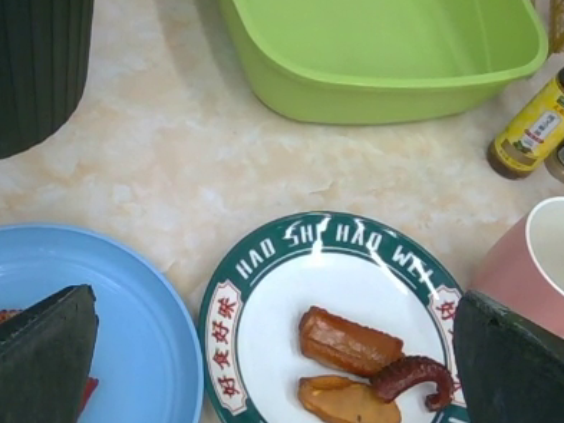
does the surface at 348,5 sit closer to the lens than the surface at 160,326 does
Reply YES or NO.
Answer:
NO
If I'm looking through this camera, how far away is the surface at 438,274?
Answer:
45.5 centimetres
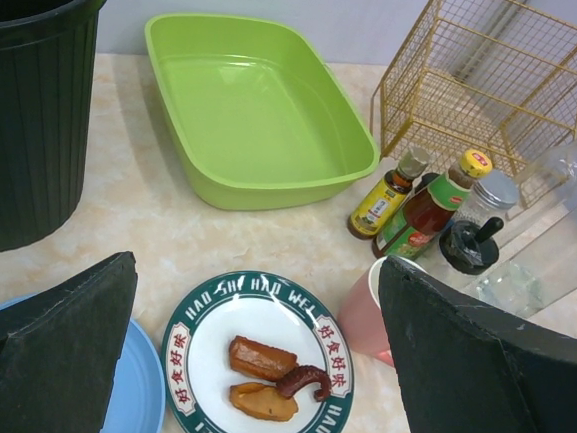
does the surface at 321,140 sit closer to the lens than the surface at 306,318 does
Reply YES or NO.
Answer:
NO
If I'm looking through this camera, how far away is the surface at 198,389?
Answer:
41.0 centimetres
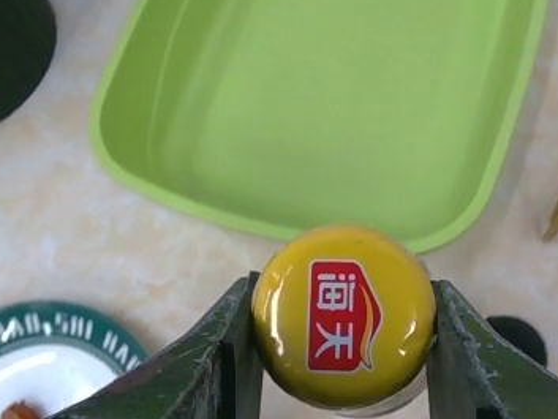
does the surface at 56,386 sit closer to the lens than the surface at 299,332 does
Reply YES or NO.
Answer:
NO
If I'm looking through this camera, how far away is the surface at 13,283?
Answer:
53.0 centimetres
